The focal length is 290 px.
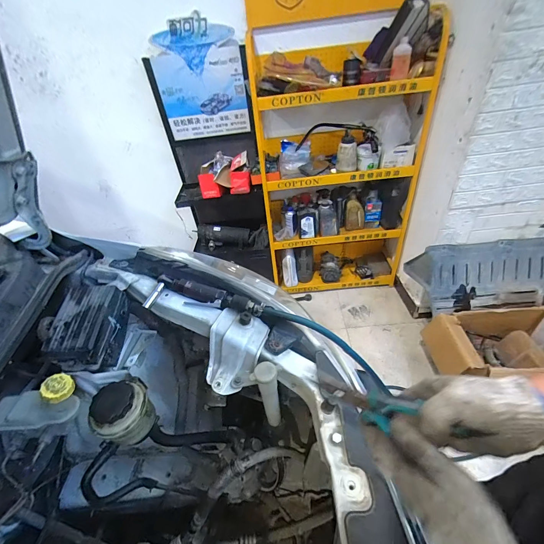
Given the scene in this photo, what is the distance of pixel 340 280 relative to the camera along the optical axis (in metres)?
2.040

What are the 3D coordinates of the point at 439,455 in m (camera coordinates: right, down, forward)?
(0.170, 0.187, 0.293)

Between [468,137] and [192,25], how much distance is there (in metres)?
1.277

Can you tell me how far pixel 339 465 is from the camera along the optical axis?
1.424 feet

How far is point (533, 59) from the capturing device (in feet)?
3.296

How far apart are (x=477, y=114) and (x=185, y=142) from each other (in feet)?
4.569

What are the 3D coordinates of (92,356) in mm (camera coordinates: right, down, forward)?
(-321, 151, 513)

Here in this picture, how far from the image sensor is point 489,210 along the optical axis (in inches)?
53.18

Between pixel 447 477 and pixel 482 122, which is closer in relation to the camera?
pixel 447 477

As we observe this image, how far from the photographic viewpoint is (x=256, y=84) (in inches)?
48.97

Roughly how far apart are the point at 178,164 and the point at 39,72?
0.744 m

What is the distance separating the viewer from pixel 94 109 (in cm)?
155.8

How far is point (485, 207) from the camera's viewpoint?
4.395 feet

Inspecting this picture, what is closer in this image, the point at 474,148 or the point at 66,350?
the point at 66,350

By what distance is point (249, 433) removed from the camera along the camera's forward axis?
0.800m

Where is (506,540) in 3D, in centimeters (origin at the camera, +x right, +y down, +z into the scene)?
(19.6, 22.4, 24.0)

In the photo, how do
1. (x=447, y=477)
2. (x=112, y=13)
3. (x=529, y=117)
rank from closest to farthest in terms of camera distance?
(x=447, y=477) < (x=529, y=117) < (x=112, y=13)

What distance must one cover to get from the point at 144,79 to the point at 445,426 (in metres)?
1.833

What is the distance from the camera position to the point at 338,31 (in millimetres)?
1471

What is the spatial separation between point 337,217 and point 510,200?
81.6cm

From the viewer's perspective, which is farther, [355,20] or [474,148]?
[355,20]

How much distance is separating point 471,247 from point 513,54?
31.31 inches

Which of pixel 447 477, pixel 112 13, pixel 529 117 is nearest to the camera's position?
pixel 447 477
